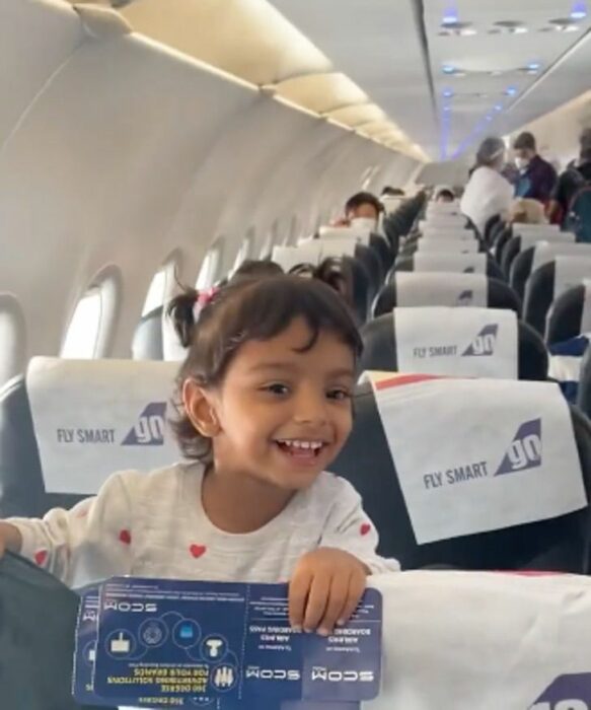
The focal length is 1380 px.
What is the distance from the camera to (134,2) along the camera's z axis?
409cm

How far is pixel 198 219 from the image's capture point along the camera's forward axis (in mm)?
7516

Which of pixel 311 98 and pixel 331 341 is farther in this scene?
pixel 311 98

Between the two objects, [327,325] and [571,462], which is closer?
[327,325]

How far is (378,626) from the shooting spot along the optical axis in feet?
4.04

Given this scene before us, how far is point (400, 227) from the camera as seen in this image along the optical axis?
40.0 ft

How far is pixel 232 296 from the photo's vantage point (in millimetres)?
1958

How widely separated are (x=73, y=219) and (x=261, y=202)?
5.45 metres

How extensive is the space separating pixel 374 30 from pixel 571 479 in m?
3.59

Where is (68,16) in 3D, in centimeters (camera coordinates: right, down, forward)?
(-57, -85, 346)

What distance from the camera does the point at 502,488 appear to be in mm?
2477

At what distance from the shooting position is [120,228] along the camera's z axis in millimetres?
5535

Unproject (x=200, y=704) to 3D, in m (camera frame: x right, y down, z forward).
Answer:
(-0.08, 0.30, 1.19)

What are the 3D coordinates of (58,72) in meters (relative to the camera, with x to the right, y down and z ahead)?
(-0.66, -0.78, 3.82)

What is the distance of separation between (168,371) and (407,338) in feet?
3.46

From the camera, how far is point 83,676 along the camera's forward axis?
3.97 ft

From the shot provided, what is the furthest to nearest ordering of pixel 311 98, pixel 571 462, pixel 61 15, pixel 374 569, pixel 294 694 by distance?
pixel 311 98, pixel 61 15, pixel 571 462, pixel 374 569, pixel 294 694

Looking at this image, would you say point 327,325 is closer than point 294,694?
No

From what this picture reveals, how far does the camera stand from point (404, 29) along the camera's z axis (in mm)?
5828

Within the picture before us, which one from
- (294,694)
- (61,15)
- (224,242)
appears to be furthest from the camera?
(224,242)

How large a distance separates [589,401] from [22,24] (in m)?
1.64

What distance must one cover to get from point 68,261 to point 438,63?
3.78m

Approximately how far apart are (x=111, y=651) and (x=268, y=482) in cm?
77
